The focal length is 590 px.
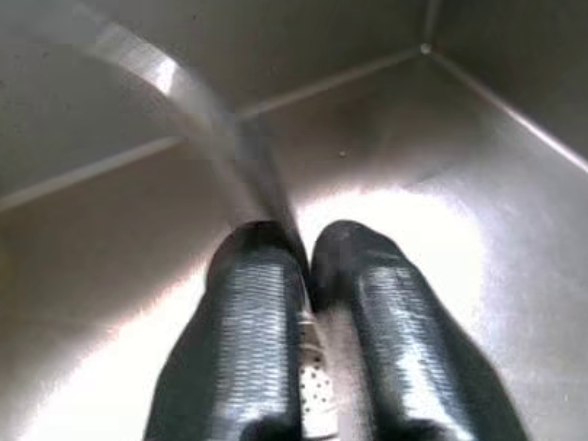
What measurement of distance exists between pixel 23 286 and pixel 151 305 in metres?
0.089

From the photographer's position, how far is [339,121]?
490 mm

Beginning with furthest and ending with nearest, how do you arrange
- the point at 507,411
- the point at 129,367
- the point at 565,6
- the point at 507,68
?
the point at 507,68 > the point at 565,6 > the point at 129,367 > the point at 507,411

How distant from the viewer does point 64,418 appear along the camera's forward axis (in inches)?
12.81

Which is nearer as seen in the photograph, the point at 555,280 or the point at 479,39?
the point at 555,280

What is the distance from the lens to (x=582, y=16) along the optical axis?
0.394m

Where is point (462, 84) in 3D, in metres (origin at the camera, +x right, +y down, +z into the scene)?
(0.146, -0.118, 0.511)

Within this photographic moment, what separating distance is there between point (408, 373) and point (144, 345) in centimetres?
31.8

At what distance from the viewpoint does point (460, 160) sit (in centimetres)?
46.5

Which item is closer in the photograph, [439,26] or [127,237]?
[127,237]

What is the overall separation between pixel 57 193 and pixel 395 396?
41.3cm

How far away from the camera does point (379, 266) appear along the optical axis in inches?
3.06

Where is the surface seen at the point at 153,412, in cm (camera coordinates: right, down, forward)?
(-1.5, 2.1, 6.3)

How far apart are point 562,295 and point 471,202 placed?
91 mm

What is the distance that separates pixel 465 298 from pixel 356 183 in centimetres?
11.9

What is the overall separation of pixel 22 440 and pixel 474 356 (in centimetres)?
32.1

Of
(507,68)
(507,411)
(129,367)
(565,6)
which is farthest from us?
(507,68)

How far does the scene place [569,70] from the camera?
42.0 cm

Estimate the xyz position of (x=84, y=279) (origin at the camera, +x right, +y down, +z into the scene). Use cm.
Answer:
(-14.1, 4.0, 38.5)

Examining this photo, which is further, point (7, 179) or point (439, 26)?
point (439, 26)

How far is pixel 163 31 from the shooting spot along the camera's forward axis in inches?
15.21

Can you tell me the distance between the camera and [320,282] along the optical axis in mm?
91

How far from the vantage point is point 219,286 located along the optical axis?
75mm
